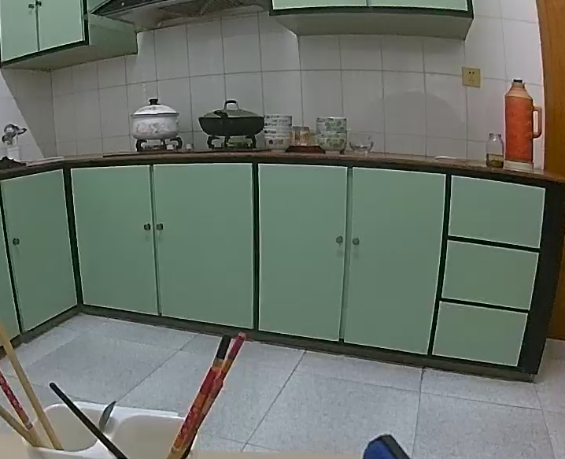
camera depth of the spot at pixel (476, 348): 1.73 m
the spot at pixel (477, 319) camera distance: 1.71 m
distance camera to the spot at pixel (234, 449): 1.28 m
the spot at pixel (223, 49) depth (from camera): 2.34 m
